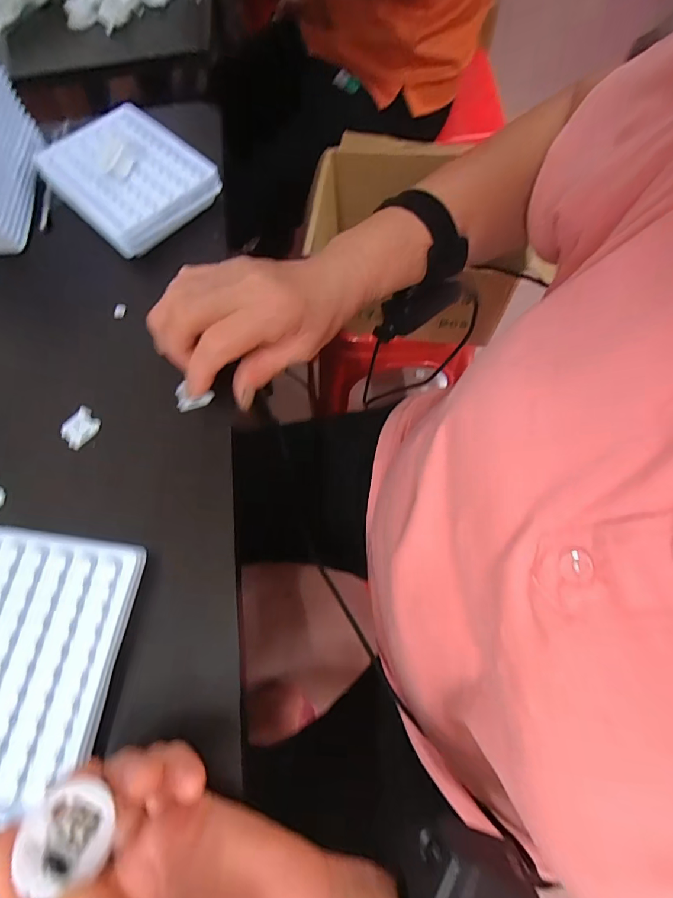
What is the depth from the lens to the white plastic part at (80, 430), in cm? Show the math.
Opposite edges: (68, 447), (99, 419)
Real span across the view ≈ 2.9 cm
Span in the image = √((99 − 68)² + (447 − 419)²) = 42 px
Focal length ≈ 430 px
Depth = focal length × real span ÷ span in the image = 430 × 2.9 ÷ 42 = 29.7 cm
